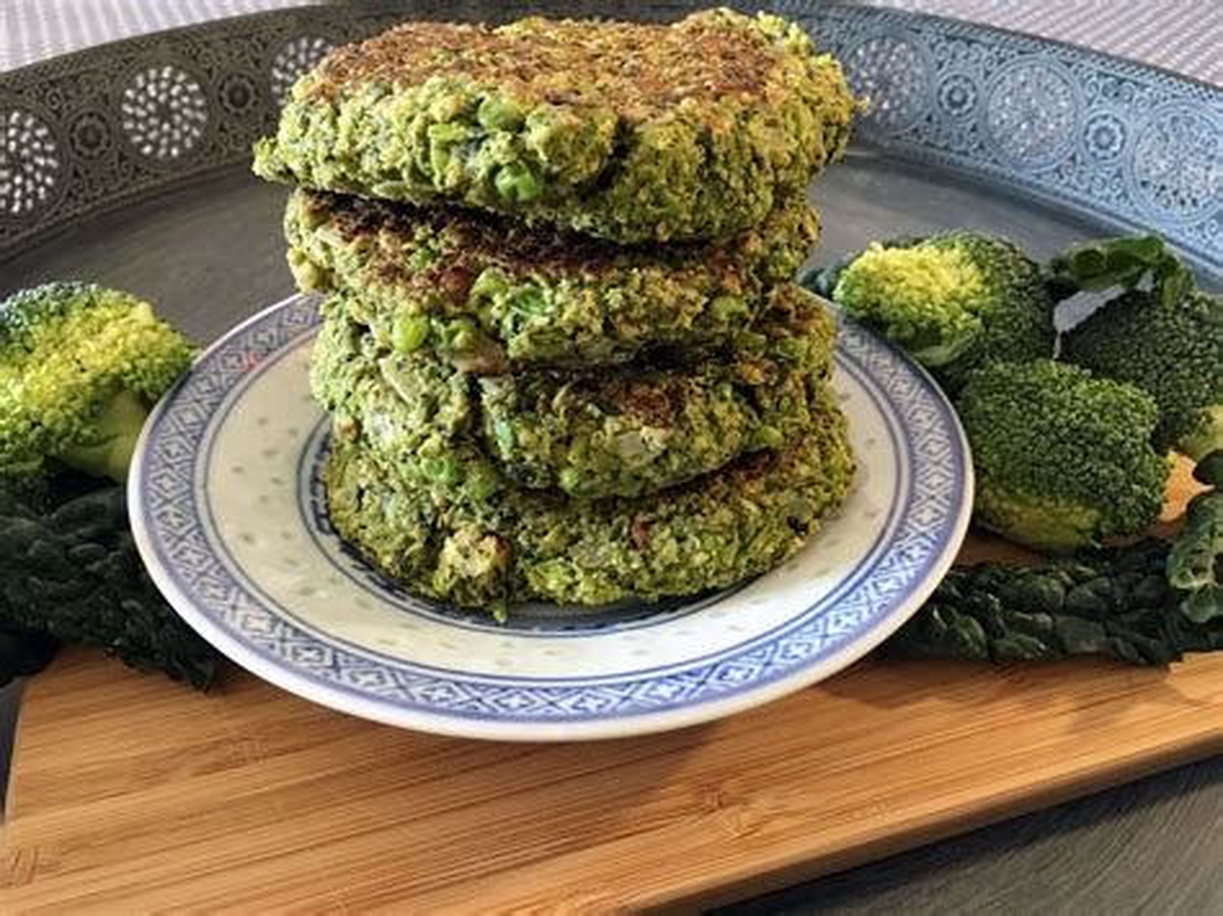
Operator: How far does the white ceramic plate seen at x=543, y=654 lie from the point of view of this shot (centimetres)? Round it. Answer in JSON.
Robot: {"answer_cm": 36}
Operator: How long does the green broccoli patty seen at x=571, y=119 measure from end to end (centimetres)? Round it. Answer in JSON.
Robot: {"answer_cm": 10}
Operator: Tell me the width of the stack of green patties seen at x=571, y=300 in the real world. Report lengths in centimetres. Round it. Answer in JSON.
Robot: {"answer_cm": 11}
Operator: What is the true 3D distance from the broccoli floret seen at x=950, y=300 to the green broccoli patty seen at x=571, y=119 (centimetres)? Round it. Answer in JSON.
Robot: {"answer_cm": 14}
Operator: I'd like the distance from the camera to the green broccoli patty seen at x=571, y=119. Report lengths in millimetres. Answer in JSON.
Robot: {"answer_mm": 329}
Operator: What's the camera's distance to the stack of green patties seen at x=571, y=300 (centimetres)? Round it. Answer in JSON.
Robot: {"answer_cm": 34}
